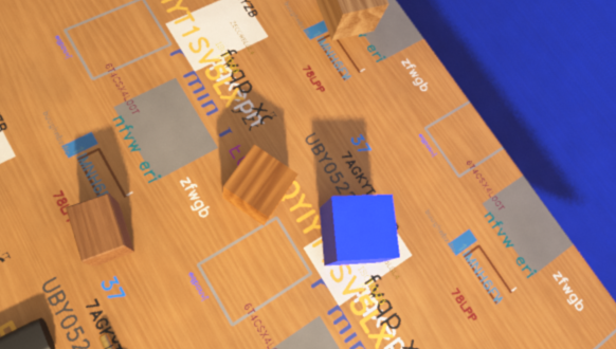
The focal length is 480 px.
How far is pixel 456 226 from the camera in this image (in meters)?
0.40

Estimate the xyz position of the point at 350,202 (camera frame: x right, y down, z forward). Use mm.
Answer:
(30, 20, 342)

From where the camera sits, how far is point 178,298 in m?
0.35

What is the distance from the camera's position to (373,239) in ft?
1.11

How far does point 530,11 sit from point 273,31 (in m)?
0.46

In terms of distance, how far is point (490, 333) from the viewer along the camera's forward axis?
15.05 inches

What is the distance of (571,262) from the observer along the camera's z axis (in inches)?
16.13

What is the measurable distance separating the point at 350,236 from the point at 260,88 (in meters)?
0.15

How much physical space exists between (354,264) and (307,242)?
0.04 m

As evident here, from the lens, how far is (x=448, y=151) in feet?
1.37

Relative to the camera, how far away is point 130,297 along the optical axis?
0.34 m

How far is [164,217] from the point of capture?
1.186ft

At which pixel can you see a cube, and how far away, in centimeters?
(359, 230), 33.8 centimeters

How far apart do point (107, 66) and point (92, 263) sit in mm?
160

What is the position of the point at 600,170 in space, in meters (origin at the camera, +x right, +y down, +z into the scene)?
(0.443, -0.006, 0.736)

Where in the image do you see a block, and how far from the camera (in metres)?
[258,184], 0.341 metres
